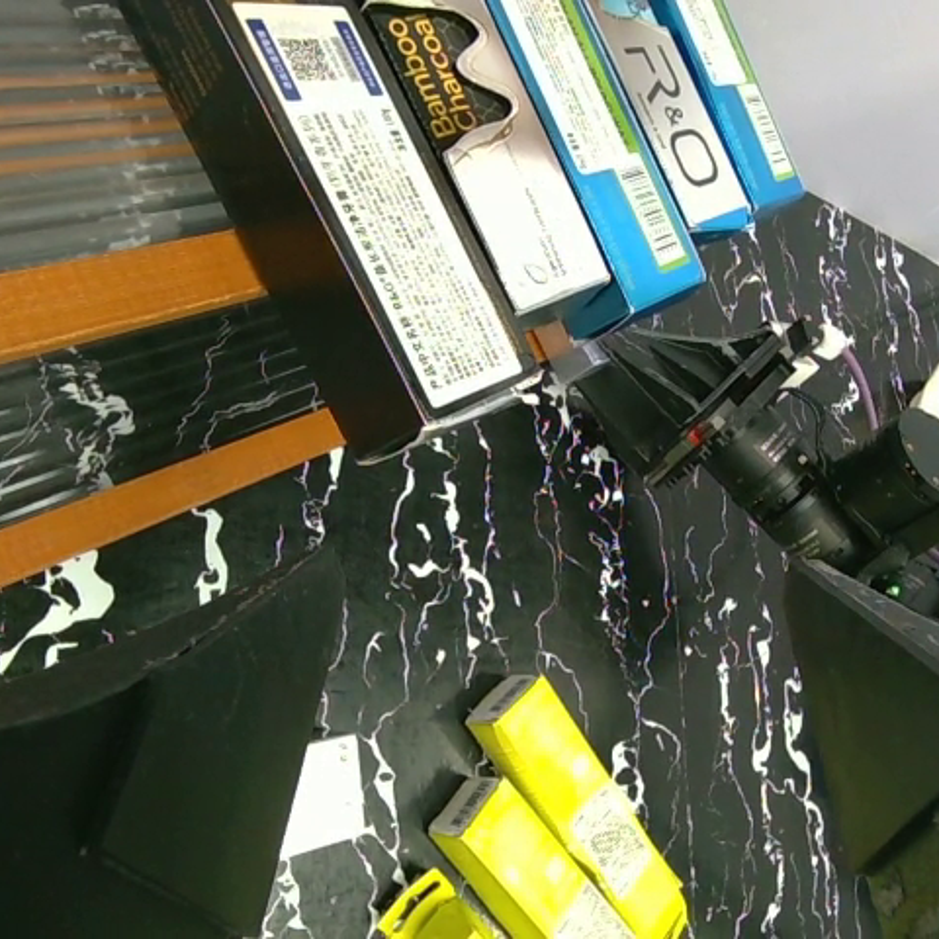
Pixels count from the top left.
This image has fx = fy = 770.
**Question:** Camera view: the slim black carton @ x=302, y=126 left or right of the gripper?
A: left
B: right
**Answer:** A: left

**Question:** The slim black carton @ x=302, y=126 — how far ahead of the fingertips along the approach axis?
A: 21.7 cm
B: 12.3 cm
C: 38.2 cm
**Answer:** B: 12.3 cm

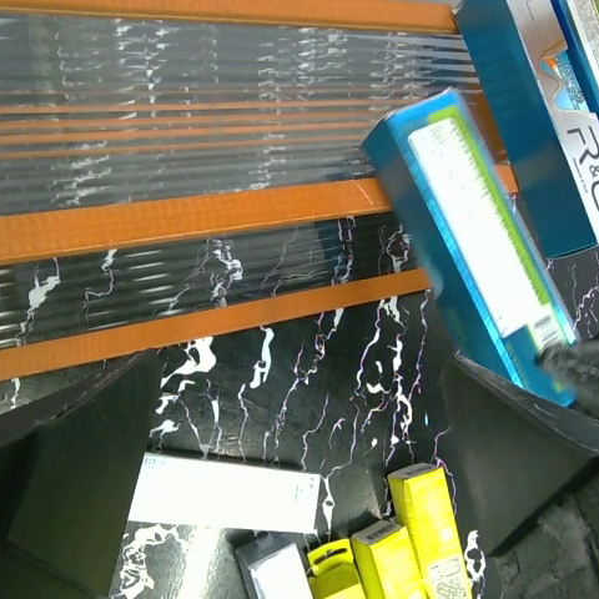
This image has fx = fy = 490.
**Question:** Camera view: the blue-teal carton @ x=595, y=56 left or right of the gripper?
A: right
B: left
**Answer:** A: right

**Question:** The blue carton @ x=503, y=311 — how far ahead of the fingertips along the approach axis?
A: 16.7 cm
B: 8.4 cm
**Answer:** B: 8.4 cm

